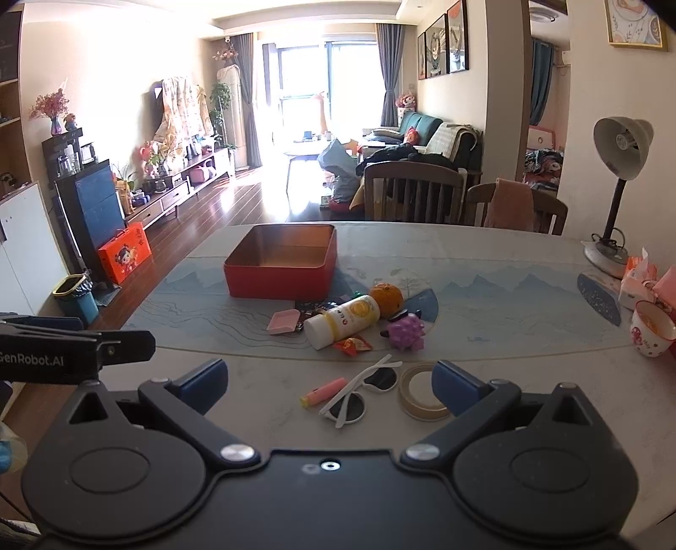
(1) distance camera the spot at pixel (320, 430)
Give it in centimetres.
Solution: 32.8
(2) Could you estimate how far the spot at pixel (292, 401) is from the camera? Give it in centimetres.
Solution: 36.5
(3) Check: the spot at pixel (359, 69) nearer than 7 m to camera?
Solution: Yes.
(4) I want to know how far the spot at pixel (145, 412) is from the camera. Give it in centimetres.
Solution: 7.5
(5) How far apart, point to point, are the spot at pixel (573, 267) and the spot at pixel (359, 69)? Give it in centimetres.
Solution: 482.5
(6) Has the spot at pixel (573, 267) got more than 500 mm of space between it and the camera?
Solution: Yes.
